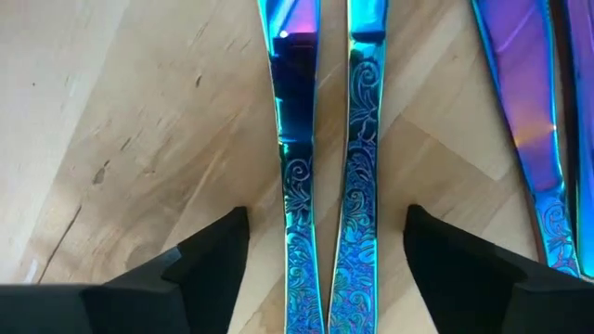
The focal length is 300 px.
> Fingertips to the iridescent blue knife @ [354, 298]: how far in m? Round it. Return JSON.
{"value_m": 0.03}
